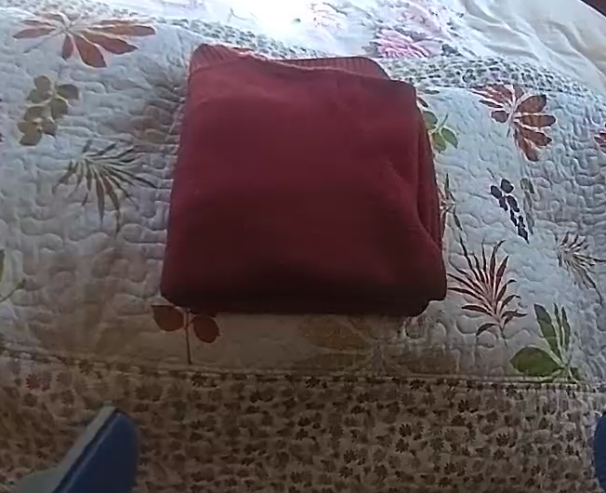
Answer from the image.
Relative to the camera, pixel (199, 69) sits at a depth of 0.564 m.
Between pixel (126, 193) and pixel (416, 259), the distance is 0.263 m.
Looking through the camera, pixel (393, 163) is about 0.499 m away.
From the lens, pixel (14, 294) is about 0.441 m away.
The real-world distance between pixel (14, 294) and pixel (327, 54) is approximately 0.854 m.
